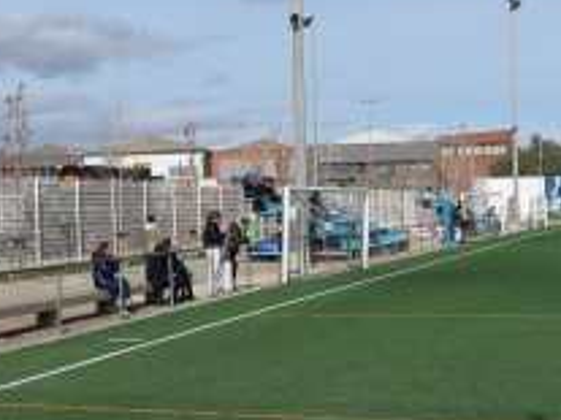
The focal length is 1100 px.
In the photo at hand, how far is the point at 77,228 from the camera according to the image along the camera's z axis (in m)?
27.9

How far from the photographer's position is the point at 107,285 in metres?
17.3

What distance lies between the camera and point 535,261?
3061 centimetres

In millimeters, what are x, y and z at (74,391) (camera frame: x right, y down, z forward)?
(-1846, 1636, 9719)

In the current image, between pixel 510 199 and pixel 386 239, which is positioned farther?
pixel 510 199

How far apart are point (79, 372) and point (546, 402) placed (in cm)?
445

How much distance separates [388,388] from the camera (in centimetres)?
982

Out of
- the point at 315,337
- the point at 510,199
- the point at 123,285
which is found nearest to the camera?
the point at 315,337

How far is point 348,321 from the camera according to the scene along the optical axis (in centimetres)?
1569

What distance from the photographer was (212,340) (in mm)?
13580

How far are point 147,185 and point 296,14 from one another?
1097 centimetres

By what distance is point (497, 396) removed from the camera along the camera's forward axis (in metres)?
9.39

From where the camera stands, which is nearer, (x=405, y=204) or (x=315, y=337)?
(x=315, y=337)

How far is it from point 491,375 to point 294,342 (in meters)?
3.22

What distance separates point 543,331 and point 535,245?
93.6ft

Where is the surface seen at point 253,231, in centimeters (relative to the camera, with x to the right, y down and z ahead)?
(-81, 63, 3199)

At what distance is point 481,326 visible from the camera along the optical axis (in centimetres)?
1478

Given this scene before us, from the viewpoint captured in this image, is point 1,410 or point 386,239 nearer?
point 1,410

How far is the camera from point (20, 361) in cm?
1176

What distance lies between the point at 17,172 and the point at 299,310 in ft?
119

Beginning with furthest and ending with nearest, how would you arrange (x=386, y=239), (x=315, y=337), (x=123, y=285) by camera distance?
(x=386, y=239) > (x=123, y=285) > (x=315, y=337)

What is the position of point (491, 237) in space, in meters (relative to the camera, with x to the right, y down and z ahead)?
(9.92, 1.30, 54.42)

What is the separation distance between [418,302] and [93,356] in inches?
303
